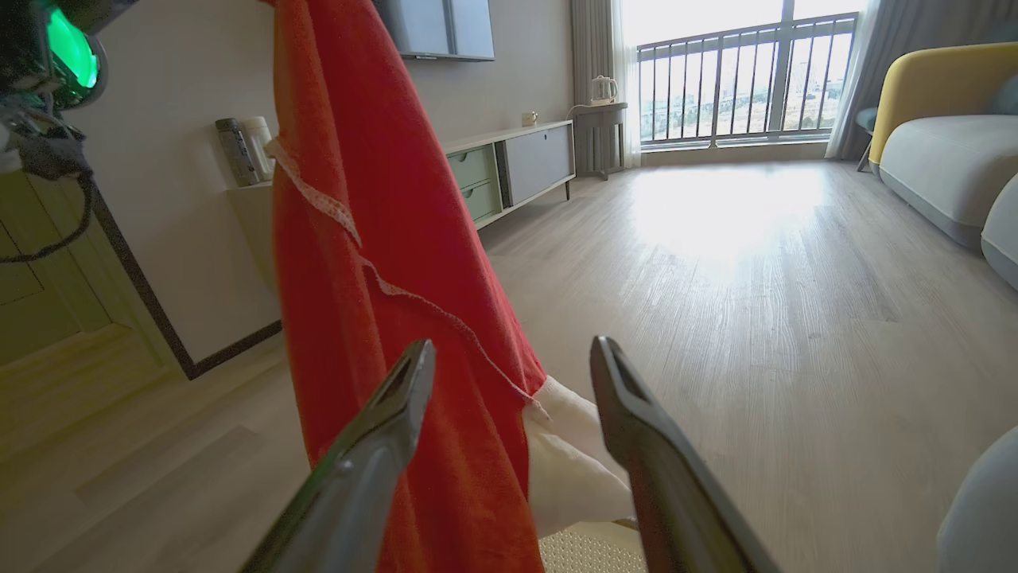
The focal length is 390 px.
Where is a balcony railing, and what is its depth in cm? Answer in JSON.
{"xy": [758, 94], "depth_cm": 291.8}
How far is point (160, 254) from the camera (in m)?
1.103
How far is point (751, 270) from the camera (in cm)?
132.9
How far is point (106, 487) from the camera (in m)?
0.836
